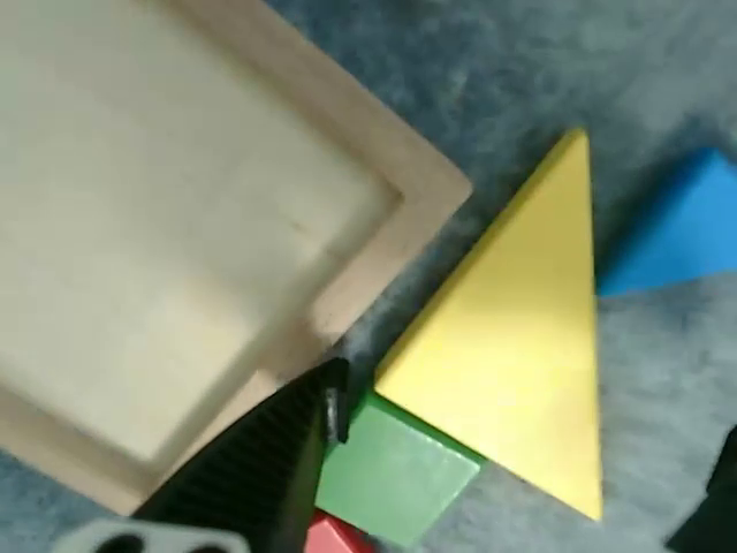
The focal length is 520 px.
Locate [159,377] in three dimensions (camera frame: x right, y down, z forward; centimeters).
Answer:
(-5.3, 2.4, 12.4)

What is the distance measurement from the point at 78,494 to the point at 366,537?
7.9 centimetres

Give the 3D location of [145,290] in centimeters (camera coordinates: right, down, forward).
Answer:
(-5.2, 0.3, 11.6)

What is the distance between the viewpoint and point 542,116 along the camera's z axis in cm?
10.3

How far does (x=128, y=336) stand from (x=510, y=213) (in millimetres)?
90

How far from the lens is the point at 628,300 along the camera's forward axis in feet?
0.385

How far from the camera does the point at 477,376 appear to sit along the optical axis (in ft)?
0.379

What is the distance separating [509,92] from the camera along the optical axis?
101mm

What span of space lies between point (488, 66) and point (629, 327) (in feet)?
0.219

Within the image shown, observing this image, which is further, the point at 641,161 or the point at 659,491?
the point at 659,491

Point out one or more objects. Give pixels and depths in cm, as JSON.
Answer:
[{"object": "green square", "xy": [392, 472], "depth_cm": 12.8}, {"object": "yellow triangle", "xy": [518, 334], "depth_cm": 11.1}]

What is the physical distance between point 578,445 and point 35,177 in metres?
0.133

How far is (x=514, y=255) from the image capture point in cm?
10.5

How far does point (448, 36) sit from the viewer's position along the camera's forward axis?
9.8 centimetres

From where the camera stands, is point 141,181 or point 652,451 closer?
point 141,181

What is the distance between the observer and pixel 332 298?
0.109m

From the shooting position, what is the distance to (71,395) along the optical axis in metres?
0.126
